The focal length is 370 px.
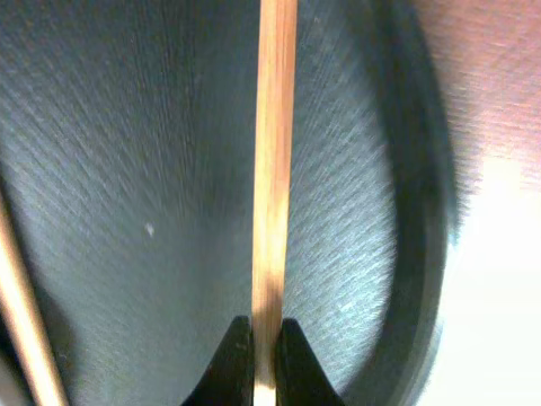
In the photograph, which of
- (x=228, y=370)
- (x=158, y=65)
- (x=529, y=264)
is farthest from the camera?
(x=529, y=264)

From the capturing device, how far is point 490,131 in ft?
0.345

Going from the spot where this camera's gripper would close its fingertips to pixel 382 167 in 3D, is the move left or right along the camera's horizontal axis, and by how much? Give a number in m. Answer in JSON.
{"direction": "right", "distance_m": 0.035}

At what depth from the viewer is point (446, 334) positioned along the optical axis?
140 millimetres

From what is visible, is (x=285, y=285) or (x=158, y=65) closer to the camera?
(x=158, y=65)

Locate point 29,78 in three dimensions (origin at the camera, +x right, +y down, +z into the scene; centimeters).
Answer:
(-6.7, -3.5, 9.9)

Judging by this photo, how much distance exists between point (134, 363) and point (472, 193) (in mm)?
143

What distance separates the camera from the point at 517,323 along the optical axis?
13.7 centimetres

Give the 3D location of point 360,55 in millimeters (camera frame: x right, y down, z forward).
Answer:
(23, -38, 95)

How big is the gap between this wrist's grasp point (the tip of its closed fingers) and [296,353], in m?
0.025

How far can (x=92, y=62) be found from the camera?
0.097 m

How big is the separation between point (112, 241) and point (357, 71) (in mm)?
94

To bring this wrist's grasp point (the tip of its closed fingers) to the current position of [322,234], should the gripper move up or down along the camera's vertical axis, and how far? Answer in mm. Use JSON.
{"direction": "up", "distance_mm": 25}

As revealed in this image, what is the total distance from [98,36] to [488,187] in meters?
0.120

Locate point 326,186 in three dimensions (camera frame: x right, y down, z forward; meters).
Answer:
(0.017, -0.005, 0.111)

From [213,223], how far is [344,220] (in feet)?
0.137

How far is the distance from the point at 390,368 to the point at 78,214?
0.426ft

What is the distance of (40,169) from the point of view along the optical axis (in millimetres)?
112

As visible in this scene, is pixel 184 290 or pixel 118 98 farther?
pixel 184 290

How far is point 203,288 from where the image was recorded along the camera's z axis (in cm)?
13.0

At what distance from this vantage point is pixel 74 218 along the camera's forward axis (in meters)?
0.119

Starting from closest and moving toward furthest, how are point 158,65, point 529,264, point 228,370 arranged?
1. point 228,370
2. point 158,65
3. point 529,264

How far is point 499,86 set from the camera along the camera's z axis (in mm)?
100

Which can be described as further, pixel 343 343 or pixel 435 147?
pixel 343 343

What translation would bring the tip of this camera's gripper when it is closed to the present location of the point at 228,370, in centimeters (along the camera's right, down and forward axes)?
(-0.6, -0.5, -3.0)

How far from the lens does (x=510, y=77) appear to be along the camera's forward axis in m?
0.099
